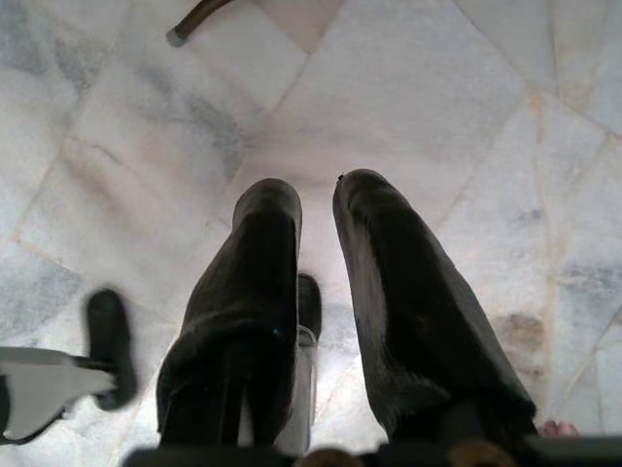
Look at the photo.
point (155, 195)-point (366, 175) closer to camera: Point (366, 175).
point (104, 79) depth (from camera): 25.0 in.
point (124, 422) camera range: 25.2 in.
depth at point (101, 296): 24.9 in.
